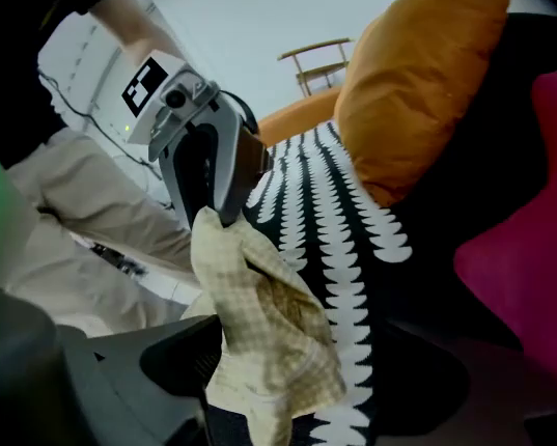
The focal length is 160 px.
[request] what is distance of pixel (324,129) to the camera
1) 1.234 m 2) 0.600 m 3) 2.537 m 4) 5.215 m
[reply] 2
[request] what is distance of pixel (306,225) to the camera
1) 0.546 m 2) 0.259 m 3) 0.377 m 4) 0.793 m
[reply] 2
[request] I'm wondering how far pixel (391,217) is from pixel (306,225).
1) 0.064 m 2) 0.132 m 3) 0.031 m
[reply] 2
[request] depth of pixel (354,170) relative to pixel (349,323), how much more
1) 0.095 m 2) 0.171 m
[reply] 2
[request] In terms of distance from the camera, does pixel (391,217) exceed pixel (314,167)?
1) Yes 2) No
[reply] 2
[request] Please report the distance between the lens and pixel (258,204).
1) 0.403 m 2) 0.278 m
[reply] 1
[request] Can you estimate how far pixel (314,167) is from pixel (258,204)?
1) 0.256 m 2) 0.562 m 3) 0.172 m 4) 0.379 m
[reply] 3
